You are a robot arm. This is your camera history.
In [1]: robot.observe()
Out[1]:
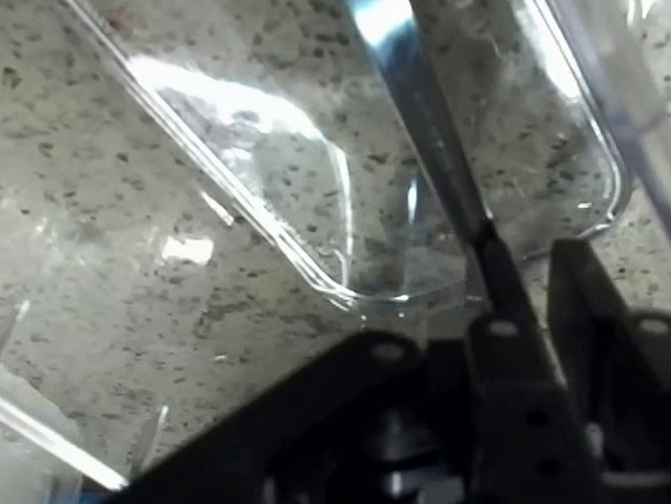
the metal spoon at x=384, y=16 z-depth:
17 cm.
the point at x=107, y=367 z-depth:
29 cm.
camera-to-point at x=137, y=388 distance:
30 cm.
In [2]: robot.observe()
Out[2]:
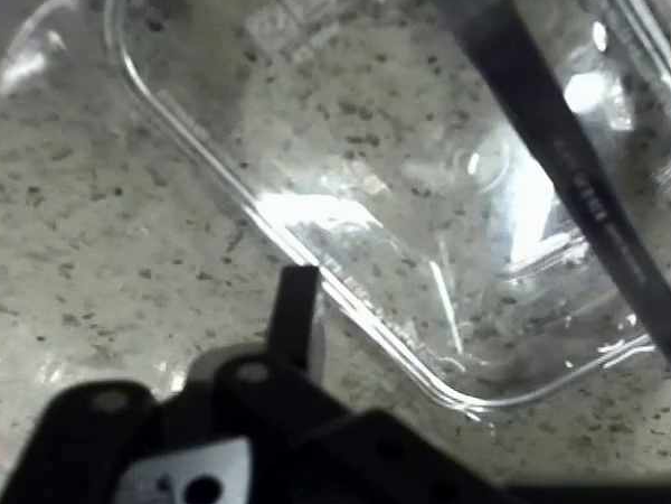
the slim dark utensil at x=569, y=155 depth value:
18 cm.
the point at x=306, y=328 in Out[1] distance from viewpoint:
27 cm.
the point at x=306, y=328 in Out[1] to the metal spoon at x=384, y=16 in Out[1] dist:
12 cm.
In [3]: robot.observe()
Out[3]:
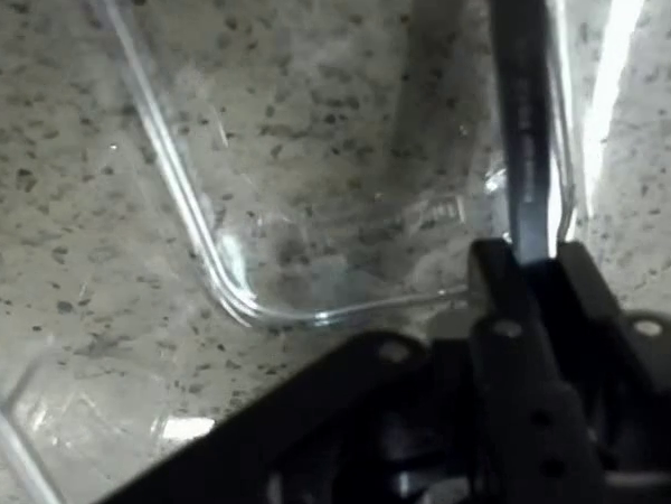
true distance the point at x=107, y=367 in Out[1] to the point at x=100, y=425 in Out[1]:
4 cm.
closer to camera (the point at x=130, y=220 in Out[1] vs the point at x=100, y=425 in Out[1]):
The point at x=130, y=220 in Out[1].
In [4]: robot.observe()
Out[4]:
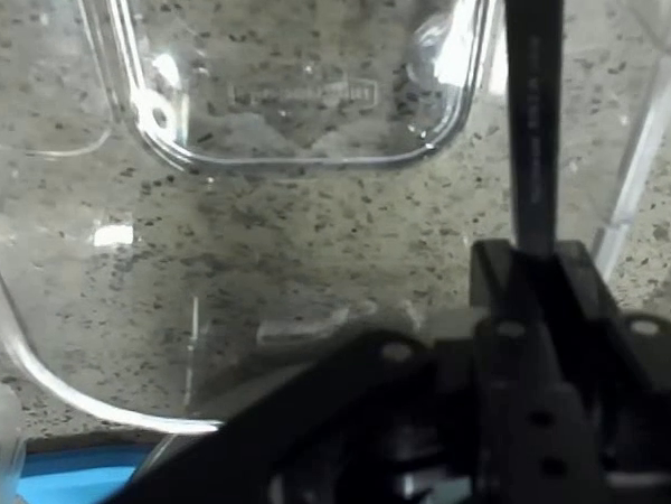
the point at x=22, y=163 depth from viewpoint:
25 cm.
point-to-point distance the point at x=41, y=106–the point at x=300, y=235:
9 cm.
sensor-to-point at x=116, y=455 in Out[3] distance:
26 cm.
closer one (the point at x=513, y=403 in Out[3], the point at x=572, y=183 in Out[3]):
The point at x=513, y=403 in Out[3].
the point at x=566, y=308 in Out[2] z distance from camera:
21 cm.
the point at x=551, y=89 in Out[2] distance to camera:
17 cm.
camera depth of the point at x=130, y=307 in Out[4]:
30 cm.
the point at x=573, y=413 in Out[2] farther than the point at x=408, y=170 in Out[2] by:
5 cm.
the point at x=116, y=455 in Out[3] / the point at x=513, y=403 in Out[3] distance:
19 cm.
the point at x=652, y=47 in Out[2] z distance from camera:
17 cm.
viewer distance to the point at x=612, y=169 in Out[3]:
20 cm.
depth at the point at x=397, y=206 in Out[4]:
27 cm.
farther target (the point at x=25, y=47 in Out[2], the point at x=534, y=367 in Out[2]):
The point at x=534, y=367 in Out[2].
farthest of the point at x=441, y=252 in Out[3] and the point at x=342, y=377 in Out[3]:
The point at x=441, y=252 in Out[3].
